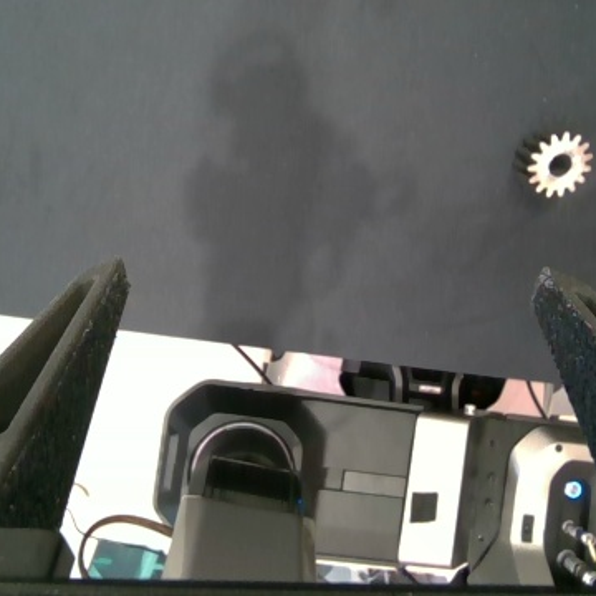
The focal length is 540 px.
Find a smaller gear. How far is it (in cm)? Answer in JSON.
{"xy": [557, 156], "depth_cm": 35.5}
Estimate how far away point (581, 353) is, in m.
0.105
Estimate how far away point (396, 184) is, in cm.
37.8
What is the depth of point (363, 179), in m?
0.377
